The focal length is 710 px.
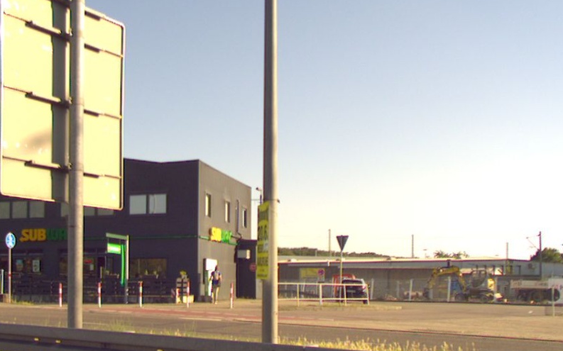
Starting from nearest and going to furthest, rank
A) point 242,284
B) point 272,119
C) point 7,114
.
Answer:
point 272,119 < point 7,114 < point 242,284

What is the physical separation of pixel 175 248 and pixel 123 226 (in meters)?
3.19

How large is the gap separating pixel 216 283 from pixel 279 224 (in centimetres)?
2621

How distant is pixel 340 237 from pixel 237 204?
11.8m

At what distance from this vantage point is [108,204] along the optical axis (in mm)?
11175

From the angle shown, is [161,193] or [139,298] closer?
[139,298]

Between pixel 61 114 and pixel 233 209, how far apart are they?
3353cm

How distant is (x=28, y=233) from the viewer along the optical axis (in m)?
39.0

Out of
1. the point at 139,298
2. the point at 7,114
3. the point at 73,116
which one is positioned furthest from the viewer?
the point at 139,298

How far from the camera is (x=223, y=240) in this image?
40878 millimetres

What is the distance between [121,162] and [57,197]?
5.11ft

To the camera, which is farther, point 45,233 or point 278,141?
point 45,233

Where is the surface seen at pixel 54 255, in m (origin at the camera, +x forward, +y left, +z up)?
(38.85, 12.94, -4.34)

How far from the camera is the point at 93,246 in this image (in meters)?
38.2

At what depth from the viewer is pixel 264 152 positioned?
8.71 m

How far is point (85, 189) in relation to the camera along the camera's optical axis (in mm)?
10778

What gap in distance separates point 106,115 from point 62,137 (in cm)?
109

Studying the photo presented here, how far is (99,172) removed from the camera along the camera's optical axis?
36.3ft

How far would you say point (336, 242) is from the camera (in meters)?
33.6

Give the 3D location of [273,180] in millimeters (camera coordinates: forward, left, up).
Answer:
(8655, 119, -57)

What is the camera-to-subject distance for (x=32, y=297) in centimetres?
3541

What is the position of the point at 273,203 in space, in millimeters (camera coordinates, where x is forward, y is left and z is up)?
(8632, 118, -337)

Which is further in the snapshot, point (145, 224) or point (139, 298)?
point (145, 224)
